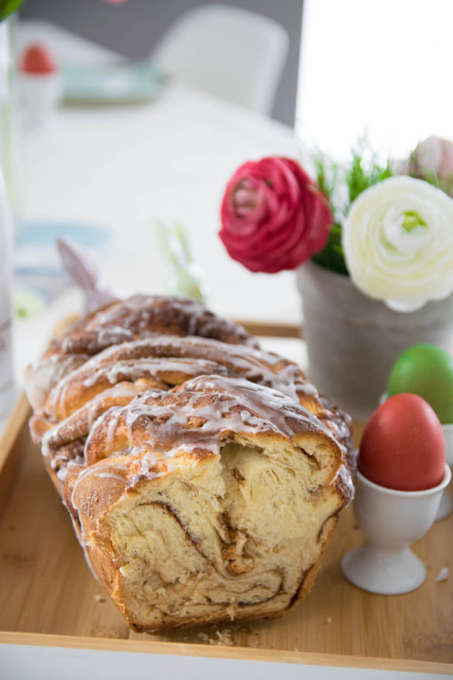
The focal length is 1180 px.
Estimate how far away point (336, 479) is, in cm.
55.5
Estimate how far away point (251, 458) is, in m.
0.540
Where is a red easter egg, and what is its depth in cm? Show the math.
Pixel: (403, 445)
Edge pixels: (402, 490), (405, 393)
Span in the image = √((405 − 402)² + (490 − 393)²) = 97 px
Physical span ≈ 4.7 cm
Distance = focal length × physical span / span in the image = 1180 × 4.7 / 97 = 57.2 cm
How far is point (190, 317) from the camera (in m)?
0.656
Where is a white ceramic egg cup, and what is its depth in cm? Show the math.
Pixel: (391, 536)
Edge pixels: (372, 592), (445, 466)
Span in the image = √((445 − 372)² + (592 − 466)²) = 146 px
Physical span ≈ 7.2 cm
Distance = focal length × physical span / span in the image = 1180 × 7.2 / 146 = 58.2 cm
